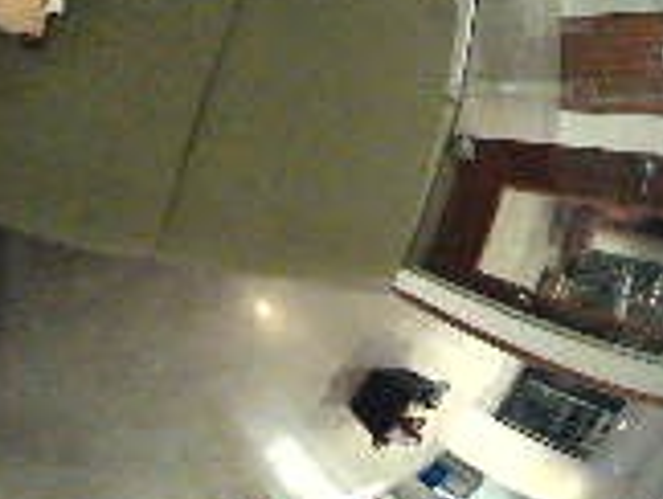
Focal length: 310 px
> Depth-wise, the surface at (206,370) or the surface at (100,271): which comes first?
The surface at (100,271) sits closer.
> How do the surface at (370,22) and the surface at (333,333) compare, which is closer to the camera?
It's the surface at (370,22).
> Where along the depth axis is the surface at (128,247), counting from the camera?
It's about 37.3 cm away.
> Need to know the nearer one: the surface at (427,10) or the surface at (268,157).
The surface at (268,157) is closer.
